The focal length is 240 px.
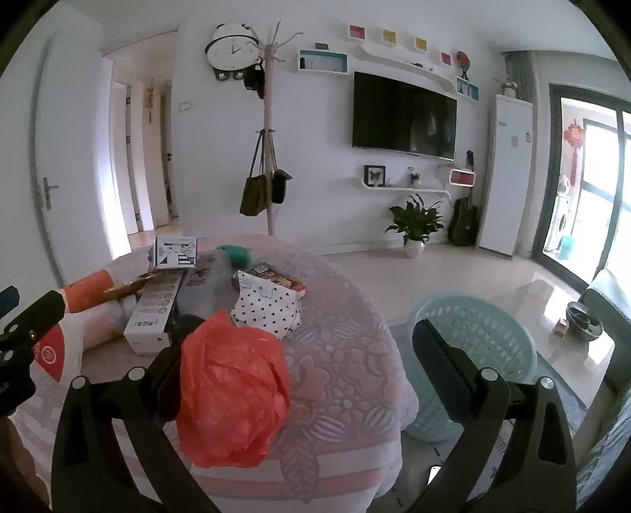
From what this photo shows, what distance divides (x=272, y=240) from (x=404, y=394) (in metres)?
0.350

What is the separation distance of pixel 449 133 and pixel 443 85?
0.480 meters

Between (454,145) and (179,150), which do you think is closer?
(179,150)

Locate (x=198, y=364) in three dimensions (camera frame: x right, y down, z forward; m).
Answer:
(-0.041, 0.038, 0.072)

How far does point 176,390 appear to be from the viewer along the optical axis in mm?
68

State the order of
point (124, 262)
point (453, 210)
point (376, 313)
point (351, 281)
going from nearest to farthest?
point (376, 313) < point (351, 281) < point (124, 262) < point (453, 210)

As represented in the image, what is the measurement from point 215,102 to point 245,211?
2.749 ft

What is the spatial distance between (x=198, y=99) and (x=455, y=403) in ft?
6.197

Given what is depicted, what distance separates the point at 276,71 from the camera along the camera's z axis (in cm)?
131.2

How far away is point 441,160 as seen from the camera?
192.1 cm

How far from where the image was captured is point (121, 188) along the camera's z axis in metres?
2.241

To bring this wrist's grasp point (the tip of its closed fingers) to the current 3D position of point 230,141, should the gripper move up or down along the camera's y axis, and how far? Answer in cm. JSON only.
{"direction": "up", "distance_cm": 83.6}

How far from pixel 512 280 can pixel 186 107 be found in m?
2.935

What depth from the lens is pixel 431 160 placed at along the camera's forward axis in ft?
6.220

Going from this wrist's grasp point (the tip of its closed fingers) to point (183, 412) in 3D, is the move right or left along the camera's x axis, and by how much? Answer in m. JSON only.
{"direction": "left", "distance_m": 0.047}

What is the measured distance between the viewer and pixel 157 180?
2645mm

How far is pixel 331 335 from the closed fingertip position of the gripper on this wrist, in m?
0.127

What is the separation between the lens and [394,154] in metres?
1.797

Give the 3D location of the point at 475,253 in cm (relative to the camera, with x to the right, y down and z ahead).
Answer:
(162.0, -4.0, 208.6)

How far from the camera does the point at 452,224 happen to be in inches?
86.85

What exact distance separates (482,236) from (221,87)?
2725 millimetres

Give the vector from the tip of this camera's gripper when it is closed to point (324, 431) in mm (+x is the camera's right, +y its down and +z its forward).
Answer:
(6, 96, 21)

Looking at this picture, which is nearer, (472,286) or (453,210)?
(472,286)

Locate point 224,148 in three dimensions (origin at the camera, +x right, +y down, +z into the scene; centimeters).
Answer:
(-63.5, -75.9, 149.2)

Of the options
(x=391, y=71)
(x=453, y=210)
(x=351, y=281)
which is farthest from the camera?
(x=453, y=210)

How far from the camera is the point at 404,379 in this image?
20.2 centimetres

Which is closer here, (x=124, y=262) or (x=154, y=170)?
(x=124, y=262)
